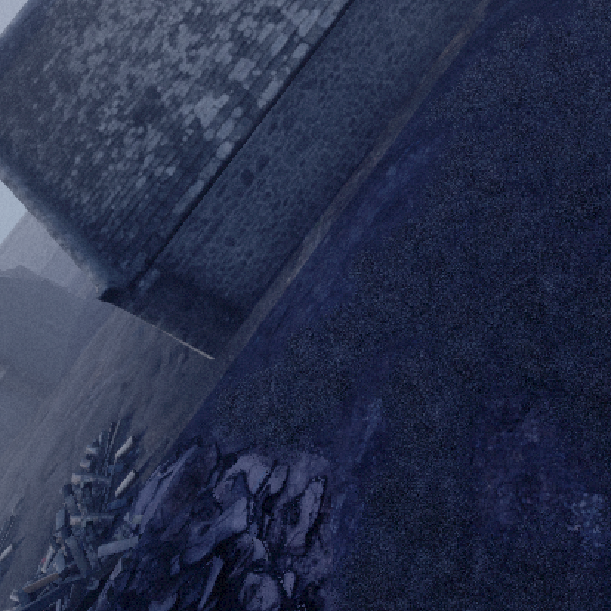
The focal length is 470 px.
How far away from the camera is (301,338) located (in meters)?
9.55

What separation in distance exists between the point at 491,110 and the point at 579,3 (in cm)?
261

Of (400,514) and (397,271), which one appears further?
(397,271)

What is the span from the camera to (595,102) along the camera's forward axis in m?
6.27

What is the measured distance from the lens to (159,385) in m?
15.3

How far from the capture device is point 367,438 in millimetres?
7073

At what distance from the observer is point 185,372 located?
46.5 ft

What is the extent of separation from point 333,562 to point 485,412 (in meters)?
2.80

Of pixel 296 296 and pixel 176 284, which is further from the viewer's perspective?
pixel 176 284

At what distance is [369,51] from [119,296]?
8.72 metres

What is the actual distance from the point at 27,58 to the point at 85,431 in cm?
1278

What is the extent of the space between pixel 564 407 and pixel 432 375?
1.86 meters

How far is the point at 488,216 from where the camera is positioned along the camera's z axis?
682 cm

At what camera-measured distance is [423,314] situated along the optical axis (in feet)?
23.3

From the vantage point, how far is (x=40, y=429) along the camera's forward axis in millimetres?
25149

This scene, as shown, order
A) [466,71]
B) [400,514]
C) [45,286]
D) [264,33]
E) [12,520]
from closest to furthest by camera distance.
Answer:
[400,514] < [466,71] < [264,33] < [12,520] < [45,286]

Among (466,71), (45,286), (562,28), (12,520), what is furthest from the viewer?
(45,286)

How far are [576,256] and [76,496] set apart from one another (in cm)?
1450

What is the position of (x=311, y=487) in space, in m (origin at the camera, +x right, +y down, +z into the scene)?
(0.13, 2.69, 7.43)

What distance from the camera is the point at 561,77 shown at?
7.46 meters

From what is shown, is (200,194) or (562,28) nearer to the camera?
(562,28)

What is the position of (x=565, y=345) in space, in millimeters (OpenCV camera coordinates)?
(2776, 415, 4864)

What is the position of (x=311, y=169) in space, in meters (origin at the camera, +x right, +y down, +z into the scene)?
(0.18, -3.64, 12.27)
